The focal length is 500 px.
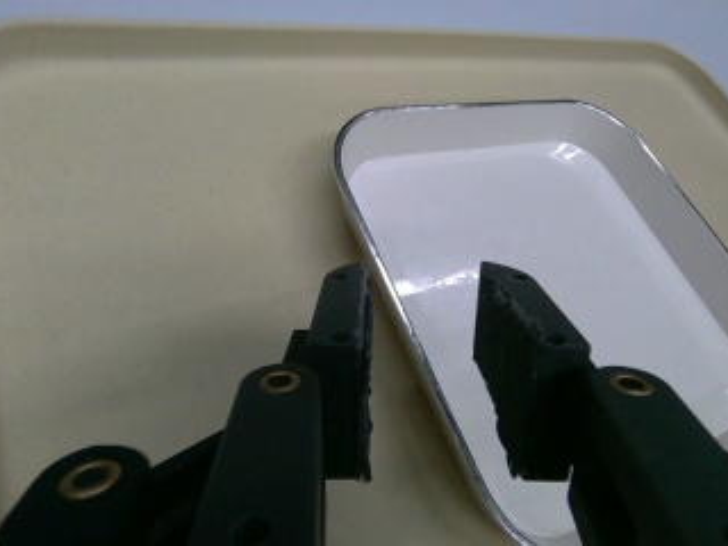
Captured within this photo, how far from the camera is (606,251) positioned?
20.6 cm

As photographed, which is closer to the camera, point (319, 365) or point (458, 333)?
point (319, 365)

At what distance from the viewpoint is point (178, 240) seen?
0.494 ft

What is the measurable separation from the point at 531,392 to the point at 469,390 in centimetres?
8.2

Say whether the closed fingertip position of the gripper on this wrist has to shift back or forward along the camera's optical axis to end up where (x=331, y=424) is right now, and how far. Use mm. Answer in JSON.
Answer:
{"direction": "back", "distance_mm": 36}

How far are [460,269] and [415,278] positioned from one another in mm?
19

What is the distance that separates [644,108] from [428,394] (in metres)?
0.234

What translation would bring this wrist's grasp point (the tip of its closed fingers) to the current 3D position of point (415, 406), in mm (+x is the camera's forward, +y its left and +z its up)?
(34, -1, -32)

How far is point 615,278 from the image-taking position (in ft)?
0.653

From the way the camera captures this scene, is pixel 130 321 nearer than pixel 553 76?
Yes

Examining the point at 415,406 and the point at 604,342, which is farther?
the point at 604,342

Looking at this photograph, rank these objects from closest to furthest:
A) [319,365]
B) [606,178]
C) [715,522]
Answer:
[715,522]
[319,365]
[606,178]

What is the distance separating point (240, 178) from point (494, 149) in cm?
11.2

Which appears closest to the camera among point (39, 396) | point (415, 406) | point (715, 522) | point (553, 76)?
point (715, 522)

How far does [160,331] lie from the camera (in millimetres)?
136

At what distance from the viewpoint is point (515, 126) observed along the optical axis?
21.4cm

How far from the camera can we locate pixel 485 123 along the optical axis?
207mm

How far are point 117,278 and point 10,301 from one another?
0.025m

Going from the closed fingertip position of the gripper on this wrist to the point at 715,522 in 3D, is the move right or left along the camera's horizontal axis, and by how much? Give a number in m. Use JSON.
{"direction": "right", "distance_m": 0.020}

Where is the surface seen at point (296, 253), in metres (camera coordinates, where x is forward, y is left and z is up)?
(0.161, 0.021, 0.006)

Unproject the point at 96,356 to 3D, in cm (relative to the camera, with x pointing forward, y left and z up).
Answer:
(12.8, 6.8, -2.1)

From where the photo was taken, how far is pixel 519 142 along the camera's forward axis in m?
0.222

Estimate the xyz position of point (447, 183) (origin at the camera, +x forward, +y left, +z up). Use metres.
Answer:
(0.197, -0.033, 0.036)

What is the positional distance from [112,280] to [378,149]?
0.339ft

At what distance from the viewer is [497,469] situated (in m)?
0.145

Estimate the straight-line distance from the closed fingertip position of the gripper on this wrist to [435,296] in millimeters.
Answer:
56

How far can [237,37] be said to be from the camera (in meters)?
0.189
